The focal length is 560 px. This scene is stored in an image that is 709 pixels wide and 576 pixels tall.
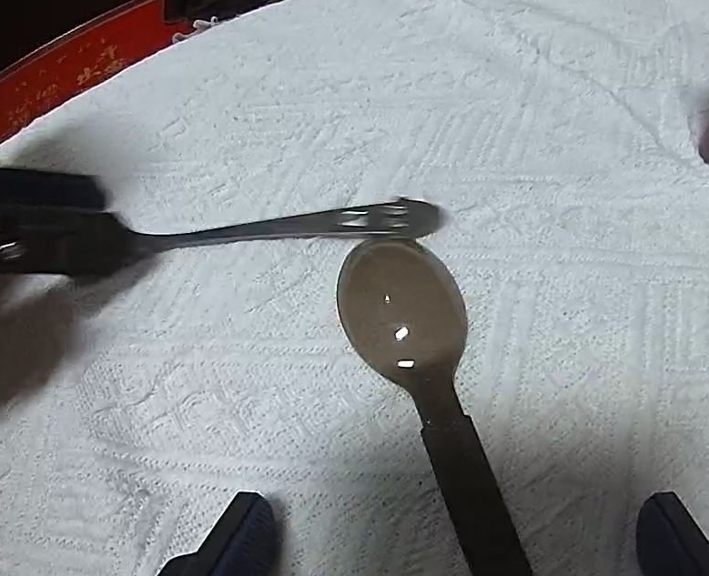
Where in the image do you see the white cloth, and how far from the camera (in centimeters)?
(460, 95), 20.2 centimeters

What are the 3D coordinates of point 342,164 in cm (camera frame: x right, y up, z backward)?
(-0.5, 4.1, -18.5)

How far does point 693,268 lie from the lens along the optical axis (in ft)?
0.466

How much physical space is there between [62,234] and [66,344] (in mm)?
33

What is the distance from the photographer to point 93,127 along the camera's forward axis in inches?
9.07

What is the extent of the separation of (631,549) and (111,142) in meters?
0.234

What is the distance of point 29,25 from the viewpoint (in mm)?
1471

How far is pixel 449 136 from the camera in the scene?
0.614ft

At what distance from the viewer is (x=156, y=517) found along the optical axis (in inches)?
4.75

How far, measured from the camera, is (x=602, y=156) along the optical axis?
173 millimetres

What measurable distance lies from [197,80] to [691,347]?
0.223 m

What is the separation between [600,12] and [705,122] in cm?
9.7

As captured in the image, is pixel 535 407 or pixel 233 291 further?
pixel 233 291

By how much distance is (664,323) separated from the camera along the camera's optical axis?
0.132 meters

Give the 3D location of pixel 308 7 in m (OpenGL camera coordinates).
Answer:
(-0.030, 0.147, -0.270)

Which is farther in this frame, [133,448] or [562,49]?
[562,49]

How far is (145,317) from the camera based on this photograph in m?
0.158

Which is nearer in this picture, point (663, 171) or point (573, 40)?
point (663, 171)

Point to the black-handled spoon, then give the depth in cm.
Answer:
(400, 304), 14.0 cm
